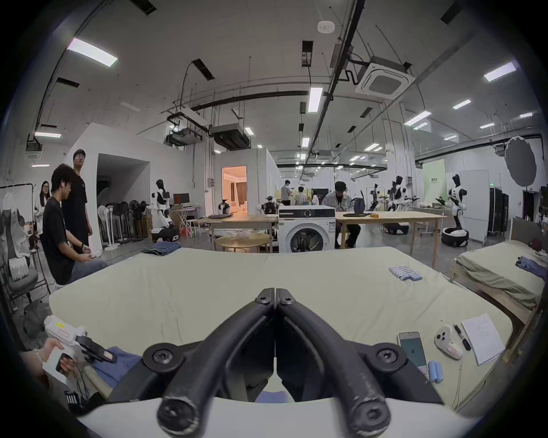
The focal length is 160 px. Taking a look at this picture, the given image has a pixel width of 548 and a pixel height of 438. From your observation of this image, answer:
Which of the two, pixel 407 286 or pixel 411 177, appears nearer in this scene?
pixel 407 286

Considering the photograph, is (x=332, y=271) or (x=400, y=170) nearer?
(x=332, y=271)

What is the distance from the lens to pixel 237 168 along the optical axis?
6.89m

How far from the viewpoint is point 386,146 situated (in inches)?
215.78

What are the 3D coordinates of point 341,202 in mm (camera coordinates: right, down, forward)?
(1231, -297, 2790)

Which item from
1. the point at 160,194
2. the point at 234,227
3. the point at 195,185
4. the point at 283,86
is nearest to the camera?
the point at 234,227

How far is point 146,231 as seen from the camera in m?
3.94

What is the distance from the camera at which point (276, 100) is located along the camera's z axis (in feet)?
19.35

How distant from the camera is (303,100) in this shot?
19.168 feet

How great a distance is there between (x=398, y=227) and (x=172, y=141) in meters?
7.97

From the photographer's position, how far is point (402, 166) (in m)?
5.03

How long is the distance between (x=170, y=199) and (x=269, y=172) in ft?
14.16

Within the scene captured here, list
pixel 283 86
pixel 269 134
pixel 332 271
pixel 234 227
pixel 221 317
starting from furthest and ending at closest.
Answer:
pixel 269 134
pixel 283 86
pixel 234 227
pixel 332 271
pixel 221 317

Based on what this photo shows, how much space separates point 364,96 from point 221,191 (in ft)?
24.47

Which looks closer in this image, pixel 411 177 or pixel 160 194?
pixel 160 194

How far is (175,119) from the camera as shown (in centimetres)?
437.7

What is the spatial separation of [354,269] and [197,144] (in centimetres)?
706.9

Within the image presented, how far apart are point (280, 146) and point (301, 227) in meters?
8.43

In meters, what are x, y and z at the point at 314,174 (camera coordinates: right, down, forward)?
(2.171, -2.407, 8.342)

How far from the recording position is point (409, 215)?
1655 millimetres

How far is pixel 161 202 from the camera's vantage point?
338.0cm

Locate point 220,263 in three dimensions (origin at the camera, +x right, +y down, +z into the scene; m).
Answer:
(-0.340, 0.279, 0.972)

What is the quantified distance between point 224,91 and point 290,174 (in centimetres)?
536.6
